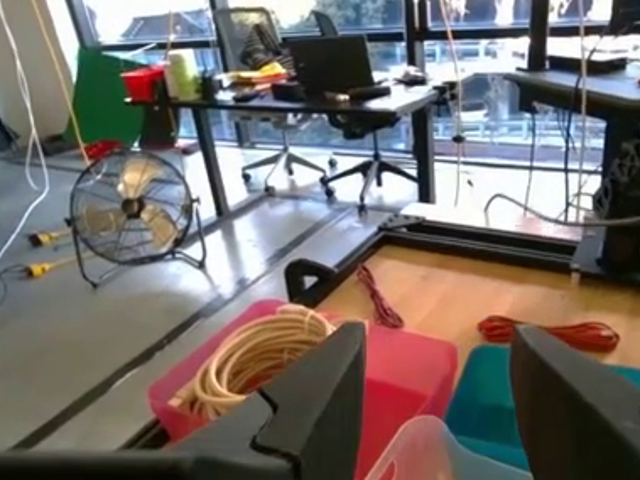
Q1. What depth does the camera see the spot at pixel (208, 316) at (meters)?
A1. Its depth is about 2.423 meters.

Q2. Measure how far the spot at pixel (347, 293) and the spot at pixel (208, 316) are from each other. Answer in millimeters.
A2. I get 1747 millimeters.

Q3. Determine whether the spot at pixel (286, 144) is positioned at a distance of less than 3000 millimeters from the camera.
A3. nope

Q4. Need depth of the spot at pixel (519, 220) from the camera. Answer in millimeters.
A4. Estimated at 885 millimeters.

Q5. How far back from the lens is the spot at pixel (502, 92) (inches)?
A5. Close to 132.8 inches.

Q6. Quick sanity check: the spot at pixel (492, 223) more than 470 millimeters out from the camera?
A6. yep

